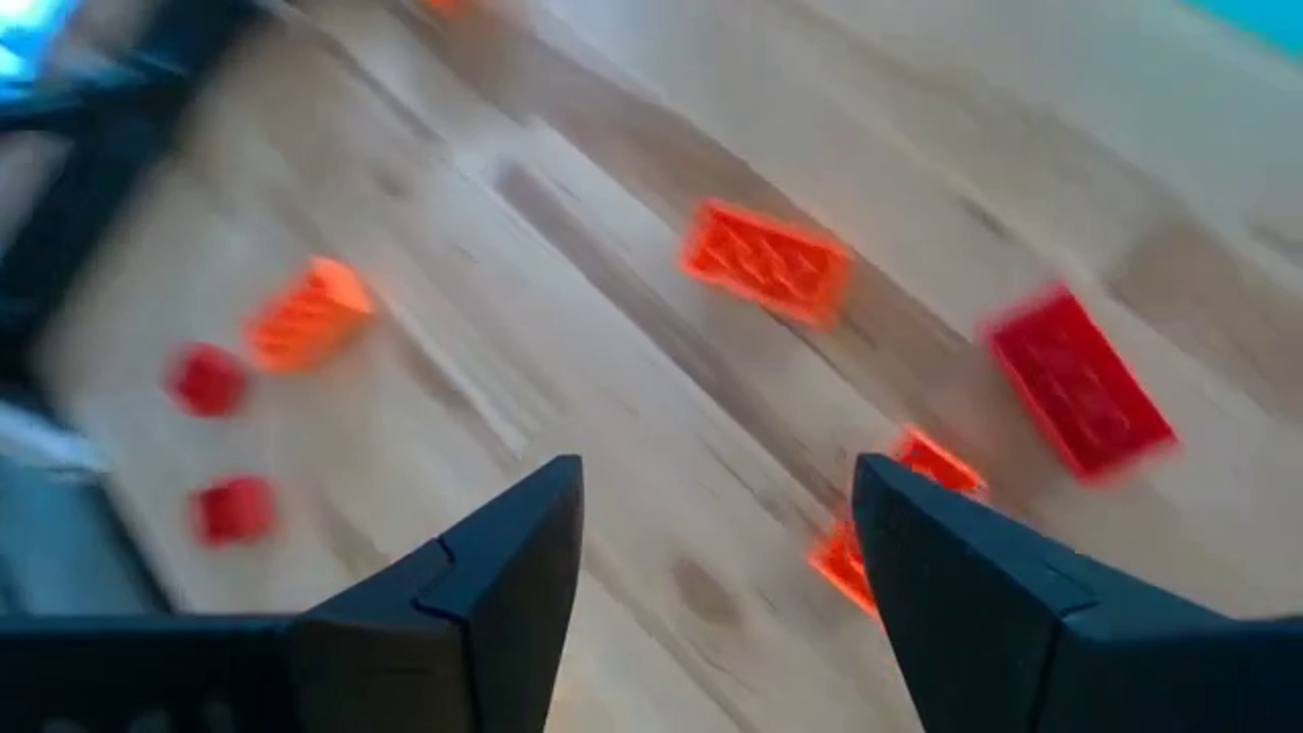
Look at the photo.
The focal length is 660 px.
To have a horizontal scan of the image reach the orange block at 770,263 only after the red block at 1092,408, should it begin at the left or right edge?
Right.
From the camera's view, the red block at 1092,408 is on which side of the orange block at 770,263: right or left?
Right.
